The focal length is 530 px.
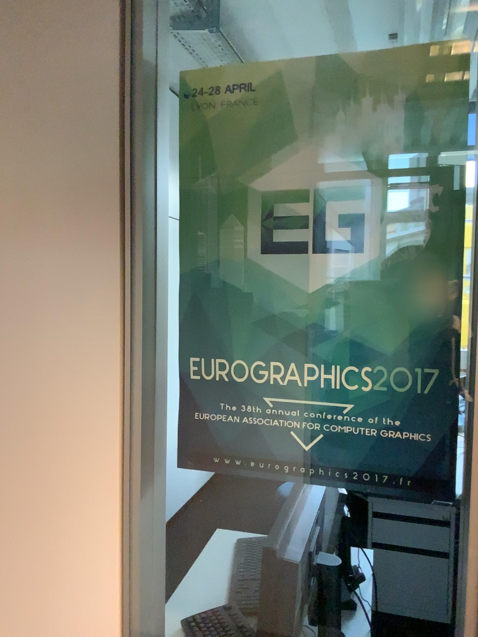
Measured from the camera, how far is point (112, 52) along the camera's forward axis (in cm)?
72

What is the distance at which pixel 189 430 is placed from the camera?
84 cm

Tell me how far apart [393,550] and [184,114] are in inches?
45.3

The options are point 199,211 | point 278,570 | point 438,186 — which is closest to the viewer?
point 438,186

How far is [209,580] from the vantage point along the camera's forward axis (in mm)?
1711

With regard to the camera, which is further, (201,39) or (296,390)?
(201,39)

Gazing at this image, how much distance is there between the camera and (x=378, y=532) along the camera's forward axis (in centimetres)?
137

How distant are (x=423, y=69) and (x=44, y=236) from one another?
1.88ft

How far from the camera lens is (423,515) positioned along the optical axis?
1.31 metres

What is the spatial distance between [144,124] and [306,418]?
470 millimetres

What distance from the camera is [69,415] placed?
30.3 inches

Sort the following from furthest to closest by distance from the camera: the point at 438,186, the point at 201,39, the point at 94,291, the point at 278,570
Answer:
the point at 201,39, the point at 278,570, the point at 94,291, the point at 438,186

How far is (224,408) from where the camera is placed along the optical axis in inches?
32.0

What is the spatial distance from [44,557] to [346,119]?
775mm

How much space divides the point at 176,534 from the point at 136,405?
1.56 meters

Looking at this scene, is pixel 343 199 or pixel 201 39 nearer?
pixel 343 199

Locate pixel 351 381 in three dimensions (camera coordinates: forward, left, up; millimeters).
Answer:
(750, -160, -98)

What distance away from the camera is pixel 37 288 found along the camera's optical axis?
0.78 meters

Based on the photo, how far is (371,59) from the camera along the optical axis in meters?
0.74

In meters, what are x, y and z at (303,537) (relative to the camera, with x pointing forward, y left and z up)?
(1.03, -0.13, -0.44)

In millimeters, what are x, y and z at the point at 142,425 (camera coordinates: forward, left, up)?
(749, 136, -161)

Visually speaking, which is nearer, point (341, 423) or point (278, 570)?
point (341, 423)

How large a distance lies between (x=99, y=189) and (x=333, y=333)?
387 millimetres
